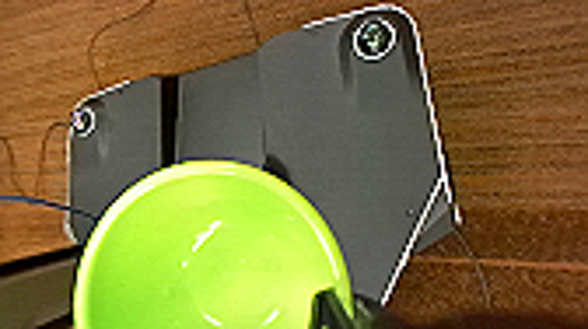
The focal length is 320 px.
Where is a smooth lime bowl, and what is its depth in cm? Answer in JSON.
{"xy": [211, 253], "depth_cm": 15.3}
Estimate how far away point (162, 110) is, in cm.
55.8
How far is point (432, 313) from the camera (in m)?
0.659
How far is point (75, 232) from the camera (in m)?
0.590
